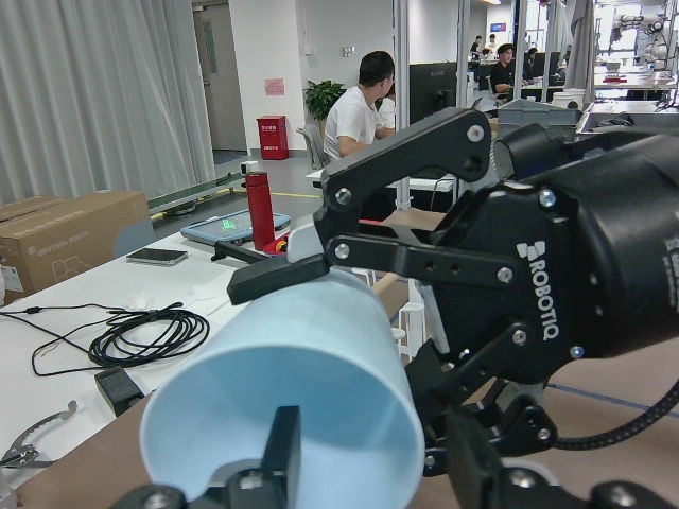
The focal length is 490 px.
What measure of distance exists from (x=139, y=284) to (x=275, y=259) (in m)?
1.17

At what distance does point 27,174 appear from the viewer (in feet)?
10.88

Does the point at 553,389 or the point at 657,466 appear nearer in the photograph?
the point at 657,466

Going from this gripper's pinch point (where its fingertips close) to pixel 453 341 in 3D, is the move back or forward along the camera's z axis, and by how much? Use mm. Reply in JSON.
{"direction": "forward", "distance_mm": 27}

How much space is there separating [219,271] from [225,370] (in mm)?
1140

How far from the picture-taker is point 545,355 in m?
0.19

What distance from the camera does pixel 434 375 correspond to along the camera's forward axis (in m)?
0.19

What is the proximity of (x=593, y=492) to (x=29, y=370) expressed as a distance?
1036mm

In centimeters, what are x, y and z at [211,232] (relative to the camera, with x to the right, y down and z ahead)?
(-39.6, -7.3, 149.6)

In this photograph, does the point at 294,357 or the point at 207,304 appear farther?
the point at 207,304

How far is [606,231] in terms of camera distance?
0.525 feet

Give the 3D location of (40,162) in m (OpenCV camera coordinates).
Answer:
(-2.078, -0.648, 3.387)

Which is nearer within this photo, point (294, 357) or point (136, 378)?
point (294, 357)

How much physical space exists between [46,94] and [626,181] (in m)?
4.00

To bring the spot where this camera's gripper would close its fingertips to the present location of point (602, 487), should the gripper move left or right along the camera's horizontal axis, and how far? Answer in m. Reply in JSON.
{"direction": "right", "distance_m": 0.045}

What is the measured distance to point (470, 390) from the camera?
186 mm

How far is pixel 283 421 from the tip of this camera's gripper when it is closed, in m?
0.04

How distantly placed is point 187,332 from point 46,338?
30.0 centimetres

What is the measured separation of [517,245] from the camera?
176 mm

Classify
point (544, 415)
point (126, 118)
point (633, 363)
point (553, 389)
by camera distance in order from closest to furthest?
point (544, 415)
point (553, 389)
point (633, 363)
point (126, 118)

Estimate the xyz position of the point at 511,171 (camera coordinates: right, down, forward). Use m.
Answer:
(0.085, -0.043, 0.248)

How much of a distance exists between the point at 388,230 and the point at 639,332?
0.302 ft

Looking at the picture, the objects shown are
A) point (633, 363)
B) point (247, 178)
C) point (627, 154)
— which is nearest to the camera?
point (627, 154)

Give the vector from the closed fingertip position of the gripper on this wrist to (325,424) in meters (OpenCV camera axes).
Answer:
(-0.019, 0.006, 0.024)

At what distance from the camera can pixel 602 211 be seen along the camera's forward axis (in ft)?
0.53

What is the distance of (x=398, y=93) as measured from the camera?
4.304 ft

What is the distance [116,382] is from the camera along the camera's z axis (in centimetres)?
81.5
